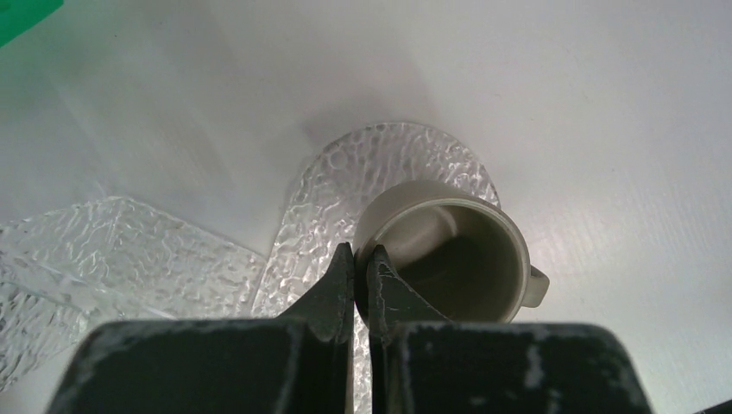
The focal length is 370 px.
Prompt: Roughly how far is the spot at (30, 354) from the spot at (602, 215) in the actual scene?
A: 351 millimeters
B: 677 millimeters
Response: A: 351 millimeters

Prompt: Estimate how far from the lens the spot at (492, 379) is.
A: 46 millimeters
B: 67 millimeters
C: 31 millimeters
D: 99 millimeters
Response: C: 31 millimeters

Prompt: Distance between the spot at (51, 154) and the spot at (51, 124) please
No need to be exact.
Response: 17 millimeters

